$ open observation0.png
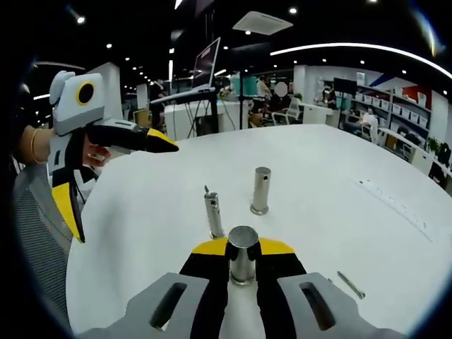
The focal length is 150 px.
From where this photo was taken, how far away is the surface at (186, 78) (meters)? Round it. Roughly 4.1 m
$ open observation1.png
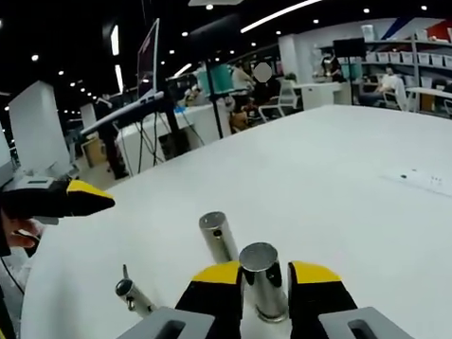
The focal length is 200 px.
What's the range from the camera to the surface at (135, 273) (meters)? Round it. Roughly 0.2 m
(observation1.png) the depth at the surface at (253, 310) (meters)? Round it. Roughly 0.1 m
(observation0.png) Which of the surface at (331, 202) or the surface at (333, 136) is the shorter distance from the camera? The surface at (331, 202)
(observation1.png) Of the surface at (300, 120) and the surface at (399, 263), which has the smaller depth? The surface at (399, 263)
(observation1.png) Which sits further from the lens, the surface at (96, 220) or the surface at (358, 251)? The surface at (96, 220)
